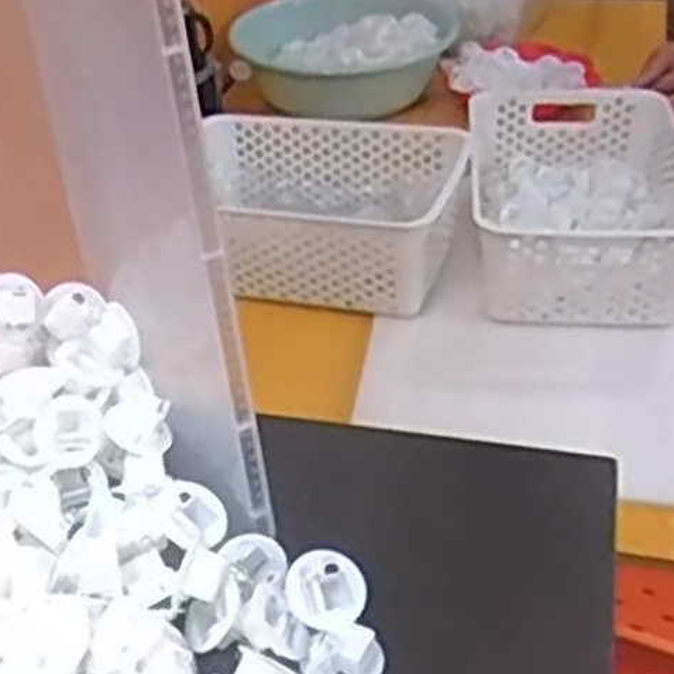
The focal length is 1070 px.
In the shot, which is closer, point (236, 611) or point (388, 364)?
point (236, 611)

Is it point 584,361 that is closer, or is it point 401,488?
point 401,488

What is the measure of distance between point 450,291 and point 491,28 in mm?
719

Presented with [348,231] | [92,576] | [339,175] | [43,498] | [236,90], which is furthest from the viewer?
[236,90]

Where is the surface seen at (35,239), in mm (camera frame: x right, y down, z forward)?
(-150, -49, 523)

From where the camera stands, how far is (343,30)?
1.52m

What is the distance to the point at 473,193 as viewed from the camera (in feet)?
3.69

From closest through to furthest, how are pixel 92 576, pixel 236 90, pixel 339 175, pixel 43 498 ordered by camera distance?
pixel 92 576 < pixel 43 498 < pixel 339 175 < pixel 236 90

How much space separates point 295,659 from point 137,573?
73 mm

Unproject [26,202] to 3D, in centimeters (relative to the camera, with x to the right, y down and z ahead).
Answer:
(-15.2, -6.6, 51.5)

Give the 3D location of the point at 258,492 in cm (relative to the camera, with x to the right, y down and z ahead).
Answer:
(-3.3, 6.7, 45.3)

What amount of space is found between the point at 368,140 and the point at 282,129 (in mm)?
97

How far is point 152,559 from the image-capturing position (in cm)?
43.8

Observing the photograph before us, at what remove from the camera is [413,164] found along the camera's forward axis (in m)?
1.17

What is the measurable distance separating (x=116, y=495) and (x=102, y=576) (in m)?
0.06

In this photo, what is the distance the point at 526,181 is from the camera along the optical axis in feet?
3.76

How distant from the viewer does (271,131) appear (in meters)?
1.19

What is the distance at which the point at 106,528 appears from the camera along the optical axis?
0.45m

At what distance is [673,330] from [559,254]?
0.15 meters

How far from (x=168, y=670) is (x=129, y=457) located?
127 millimetres

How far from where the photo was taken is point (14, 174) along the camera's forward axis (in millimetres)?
508

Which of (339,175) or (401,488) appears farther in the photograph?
(339,175)

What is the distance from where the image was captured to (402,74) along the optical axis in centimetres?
142.0
